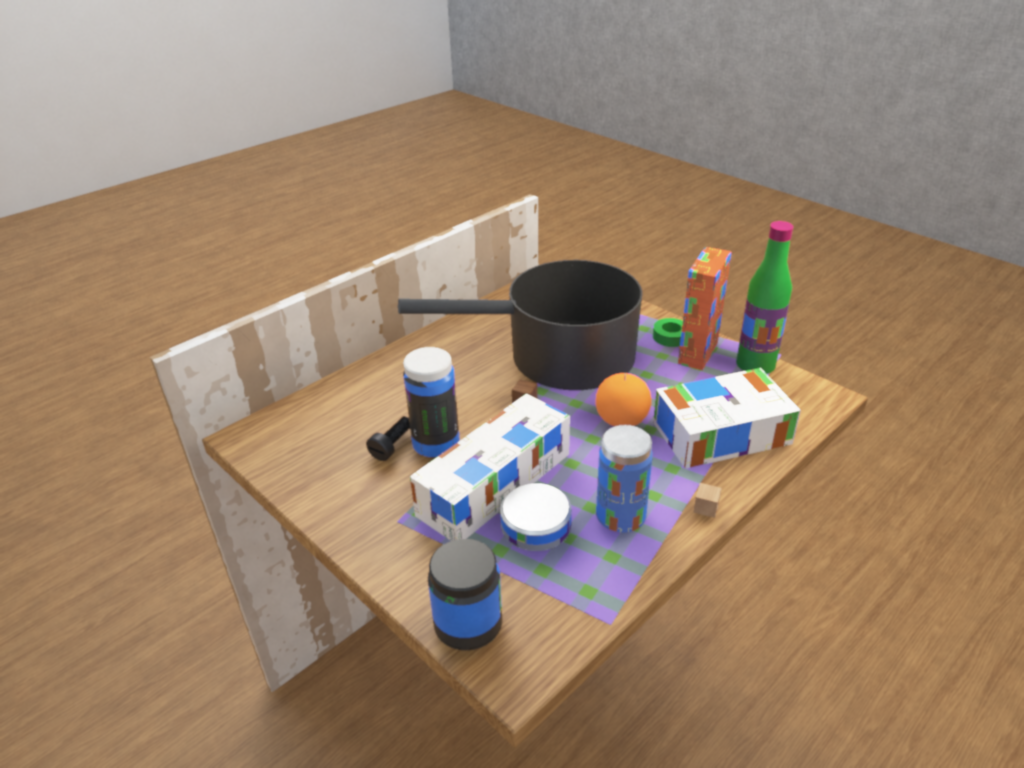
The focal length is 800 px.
- camera distance difference the bolt at x=386, y=441 vs the jar at x=623, y=478: 16 centimeters.
- the cube at x=707, y=500 depth (from camera): 96 centimeters.
- camera range to pixel x=517, y=418: 103 centimeters.
- depth reading for pixel x=814, y=549: 179 centimeters.
- pixel x=82, y=209 depth value: 343 centimeters.
- depth to pixel x=798, y=253: 294 centimeters.
- pixel x=468, y=227 depth estimate: 140 centimeters.
